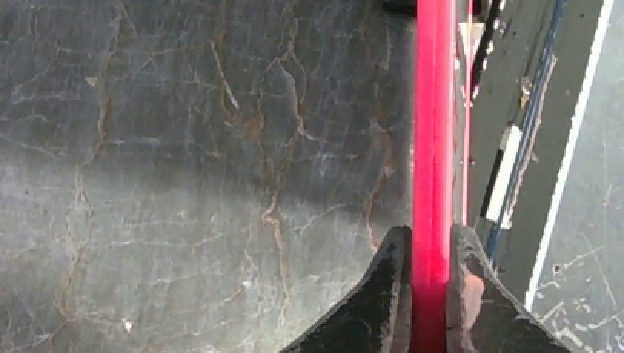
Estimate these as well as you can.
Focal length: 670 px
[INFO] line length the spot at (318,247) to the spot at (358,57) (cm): 10.6
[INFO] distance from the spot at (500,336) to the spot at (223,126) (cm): 25.3
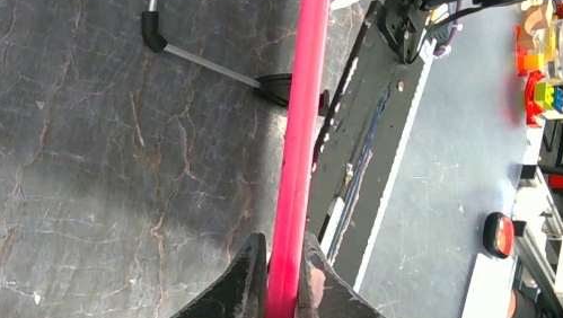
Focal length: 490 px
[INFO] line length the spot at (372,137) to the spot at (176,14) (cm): 25.1
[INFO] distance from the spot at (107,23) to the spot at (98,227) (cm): 12.3
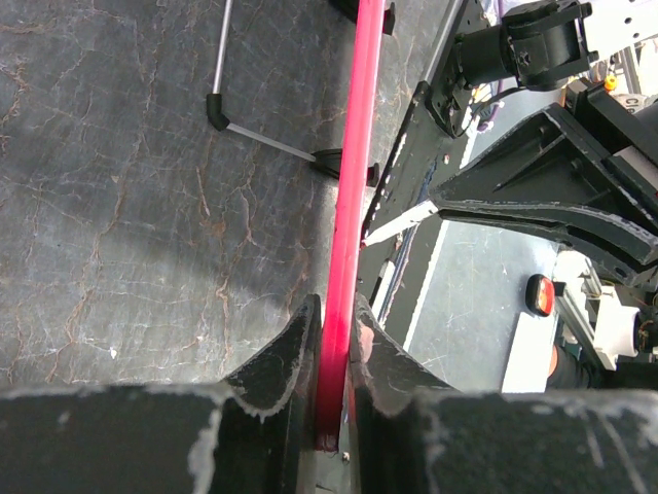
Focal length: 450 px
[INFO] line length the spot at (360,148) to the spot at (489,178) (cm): 18.0
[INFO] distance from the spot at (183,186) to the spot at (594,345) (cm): 98.9
